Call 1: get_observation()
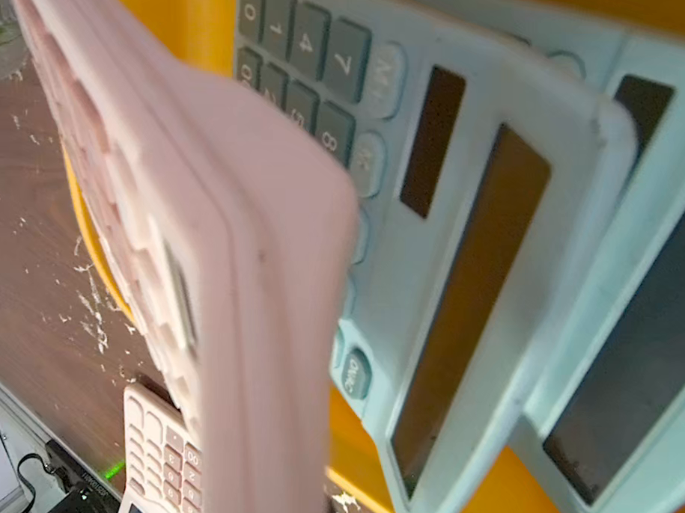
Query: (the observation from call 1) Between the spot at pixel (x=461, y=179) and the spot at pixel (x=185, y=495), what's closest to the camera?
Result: The spot at pixel (x=461, y=179).
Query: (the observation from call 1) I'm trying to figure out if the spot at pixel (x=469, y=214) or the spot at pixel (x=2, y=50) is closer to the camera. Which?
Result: The spot at pixel (x=469, y=214).
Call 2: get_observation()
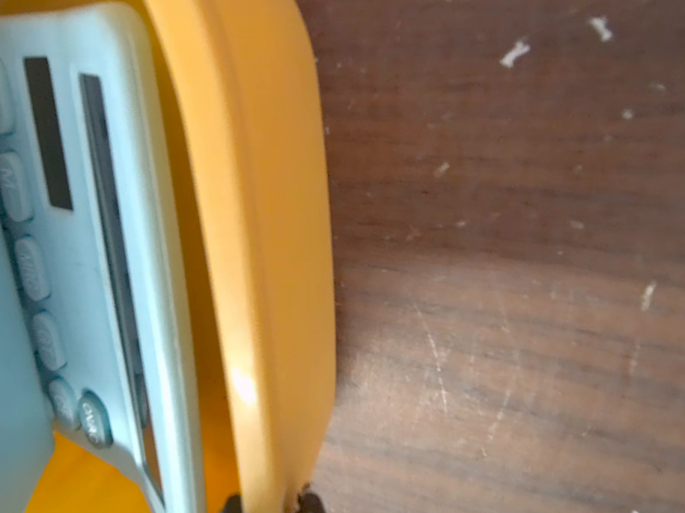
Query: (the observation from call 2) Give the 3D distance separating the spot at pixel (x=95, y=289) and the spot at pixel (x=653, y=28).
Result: Around 122 mm.
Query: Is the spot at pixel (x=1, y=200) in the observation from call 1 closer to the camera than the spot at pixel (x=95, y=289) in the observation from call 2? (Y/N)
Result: N.
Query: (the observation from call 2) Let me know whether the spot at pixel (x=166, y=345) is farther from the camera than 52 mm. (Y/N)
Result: Y.
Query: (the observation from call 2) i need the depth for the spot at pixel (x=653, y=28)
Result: Around 96 mm.
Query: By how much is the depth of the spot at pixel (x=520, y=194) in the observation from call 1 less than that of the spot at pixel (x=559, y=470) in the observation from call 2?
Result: 35 mm.
